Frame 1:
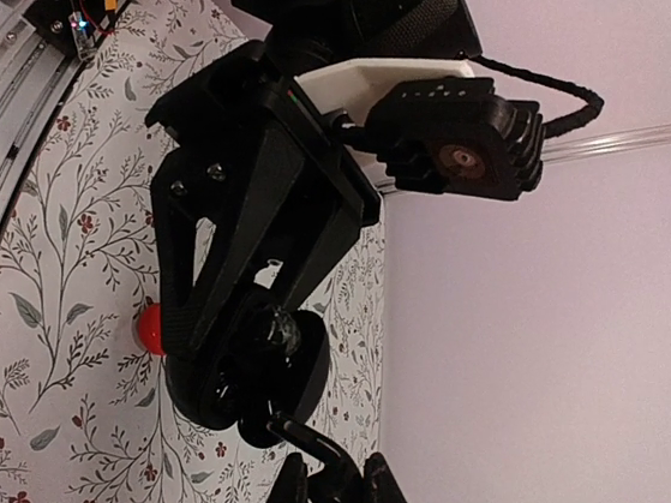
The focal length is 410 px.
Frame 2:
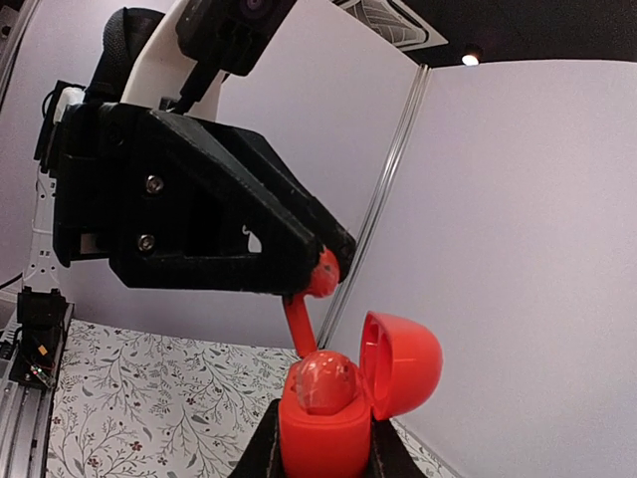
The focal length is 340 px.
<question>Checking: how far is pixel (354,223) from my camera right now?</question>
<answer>99.7 centimeters</answer>
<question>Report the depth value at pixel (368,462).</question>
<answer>6.8 centimeters</answer>
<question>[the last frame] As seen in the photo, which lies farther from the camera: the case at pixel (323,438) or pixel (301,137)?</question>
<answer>Pixel (301,137)</answer>
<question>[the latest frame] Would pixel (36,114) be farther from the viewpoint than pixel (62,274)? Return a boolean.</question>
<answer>False</answer>
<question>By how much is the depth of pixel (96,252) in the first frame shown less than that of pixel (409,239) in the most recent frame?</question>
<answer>56.4 centimeters</answer>
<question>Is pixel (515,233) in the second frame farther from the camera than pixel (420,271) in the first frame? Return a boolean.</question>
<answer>False</answer>
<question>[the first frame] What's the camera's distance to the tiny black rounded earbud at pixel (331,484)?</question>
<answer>7.5 centimeters</answer>
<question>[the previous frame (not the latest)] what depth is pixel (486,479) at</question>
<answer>63.7 centimeters</answer>
